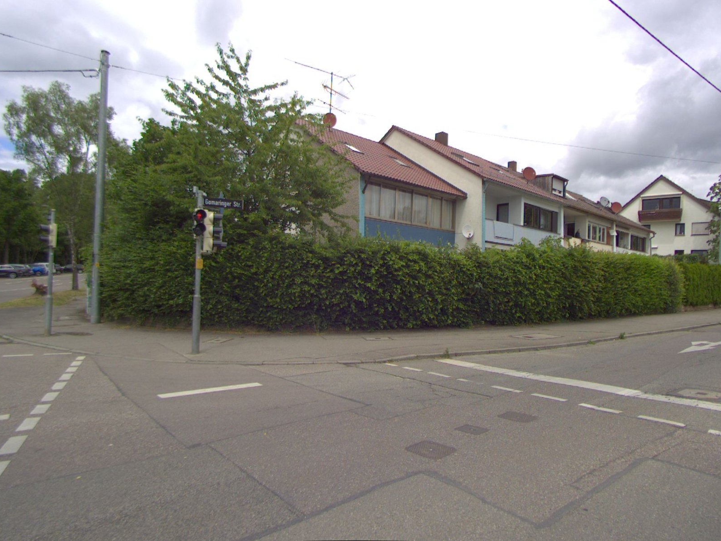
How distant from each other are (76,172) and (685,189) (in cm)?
5570

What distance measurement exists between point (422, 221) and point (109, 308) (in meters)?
13.9

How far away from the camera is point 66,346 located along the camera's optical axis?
10.1m

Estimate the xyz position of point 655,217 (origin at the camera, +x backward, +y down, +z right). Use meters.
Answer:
(-47.99, -5.48, 31.78)

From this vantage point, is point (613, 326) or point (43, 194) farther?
point (43, 194)

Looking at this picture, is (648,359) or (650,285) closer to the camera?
(648,359)

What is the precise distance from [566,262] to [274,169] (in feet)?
36.5

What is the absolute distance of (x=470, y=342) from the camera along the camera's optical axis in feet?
36.8

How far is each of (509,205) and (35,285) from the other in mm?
25634

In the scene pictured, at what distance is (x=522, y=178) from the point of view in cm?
2981

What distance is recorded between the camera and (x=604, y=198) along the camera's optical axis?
3600cm

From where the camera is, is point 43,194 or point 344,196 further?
point 43,194

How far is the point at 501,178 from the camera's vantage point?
23.6 m

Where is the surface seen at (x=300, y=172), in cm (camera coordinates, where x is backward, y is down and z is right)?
(-1388, -293, -188)

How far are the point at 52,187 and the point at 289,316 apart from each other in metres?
24.4

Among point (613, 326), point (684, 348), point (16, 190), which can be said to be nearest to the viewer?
point (684, 348)

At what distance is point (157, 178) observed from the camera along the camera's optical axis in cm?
1346

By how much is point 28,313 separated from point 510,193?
2353cm

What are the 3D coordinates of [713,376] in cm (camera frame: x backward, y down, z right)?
(-728, 167, 578)

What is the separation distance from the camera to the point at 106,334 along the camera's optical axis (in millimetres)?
12065

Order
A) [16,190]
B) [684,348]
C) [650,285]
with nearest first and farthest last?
[684,348], [650,285], [16,190]

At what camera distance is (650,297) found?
69.0 feet

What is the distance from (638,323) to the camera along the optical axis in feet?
54.1
